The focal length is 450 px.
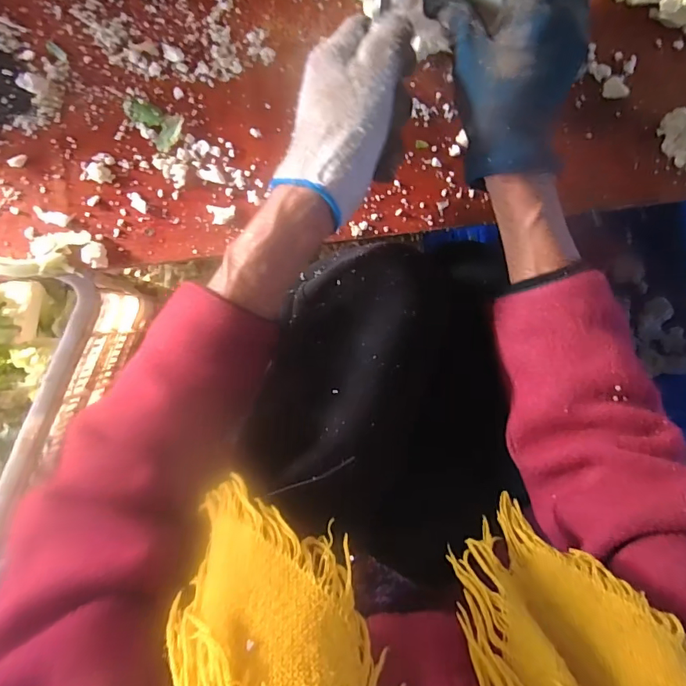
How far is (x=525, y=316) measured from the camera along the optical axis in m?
0.322

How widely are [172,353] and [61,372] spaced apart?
0.817 feet

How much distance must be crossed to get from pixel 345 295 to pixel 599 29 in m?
0.352

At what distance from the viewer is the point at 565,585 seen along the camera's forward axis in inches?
9.20

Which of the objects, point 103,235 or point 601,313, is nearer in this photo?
point 601,313

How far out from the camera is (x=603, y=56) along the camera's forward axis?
1.282 feet

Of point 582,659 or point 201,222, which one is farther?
point 201,222

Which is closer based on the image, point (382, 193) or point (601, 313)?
point (601, 313)

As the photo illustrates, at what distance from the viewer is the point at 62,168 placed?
0.343 meters

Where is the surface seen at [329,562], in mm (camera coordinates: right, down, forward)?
(-5, 83, 183)

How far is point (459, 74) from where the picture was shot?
0.914 ft

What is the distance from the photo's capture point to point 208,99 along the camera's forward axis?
353 mm

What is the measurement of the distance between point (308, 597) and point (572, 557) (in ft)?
0.526

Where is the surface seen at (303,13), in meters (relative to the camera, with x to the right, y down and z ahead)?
(-0.033, -0.276, 0.359)

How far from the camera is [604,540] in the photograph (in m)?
0.267

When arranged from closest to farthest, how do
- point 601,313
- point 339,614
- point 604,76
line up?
1. point 339,614
2. point 601,313
3. point 604,76

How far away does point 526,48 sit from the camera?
251 millimetres

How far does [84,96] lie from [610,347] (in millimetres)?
426

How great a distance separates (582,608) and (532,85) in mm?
284

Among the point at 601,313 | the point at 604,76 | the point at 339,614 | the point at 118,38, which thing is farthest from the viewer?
the point at 604,76

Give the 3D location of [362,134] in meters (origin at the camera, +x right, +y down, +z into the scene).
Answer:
(0.011, -0.121, 0.251)

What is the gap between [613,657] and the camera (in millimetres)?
195

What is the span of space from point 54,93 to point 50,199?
0.264 feet
